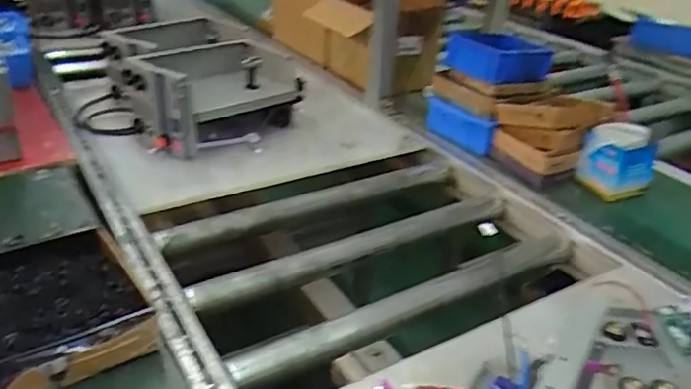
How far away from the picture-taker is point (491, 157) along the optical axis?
115.6cm

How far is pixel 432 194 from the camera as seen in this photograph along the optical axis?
1140 millimetres

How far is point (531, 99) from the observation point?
1.105m

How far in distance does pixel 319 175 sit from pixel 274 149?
0.399 feet

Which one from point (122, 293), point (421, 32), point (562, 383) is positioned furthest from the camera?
point (421, 32)

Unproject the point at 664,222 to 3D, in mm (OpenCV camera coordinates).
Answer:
(585, 52, 1046)

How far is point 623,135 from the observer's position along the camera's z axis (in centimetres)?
98.8

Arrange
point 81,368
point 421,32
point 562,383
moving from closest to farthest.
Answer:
1. point 562,383
2. point 81,368
3. point 421,32

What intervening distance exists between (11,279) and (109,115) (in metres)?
0.603

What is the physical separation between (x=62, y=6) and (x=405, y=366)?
1.475m

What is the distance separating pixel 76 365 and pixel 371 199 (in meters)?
0.622

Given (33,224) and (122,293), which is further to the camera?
(33,224)

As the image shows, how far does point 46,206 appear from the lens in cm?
83.8

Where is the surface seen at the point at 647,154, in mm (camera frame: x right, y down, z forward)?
(515, -68, 976)

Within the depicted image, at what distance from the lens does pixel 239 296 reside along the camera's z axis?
811mm

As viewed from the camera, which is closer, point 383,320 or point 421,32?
point 383,320

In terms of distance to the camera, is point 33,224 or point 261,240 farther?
point 261,240

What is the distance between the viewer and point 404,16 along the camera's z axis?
1292 mm

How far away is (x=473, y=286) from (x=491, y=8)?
2.848 feet

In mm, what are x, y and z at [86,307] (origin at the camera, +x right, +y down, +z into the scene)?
(-285, 124, 629)

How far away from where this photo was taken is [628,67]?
1810mm

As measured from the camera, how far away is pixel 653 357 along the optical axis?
0.686 meters

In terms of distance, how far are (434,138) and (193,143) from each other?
478 millimetres
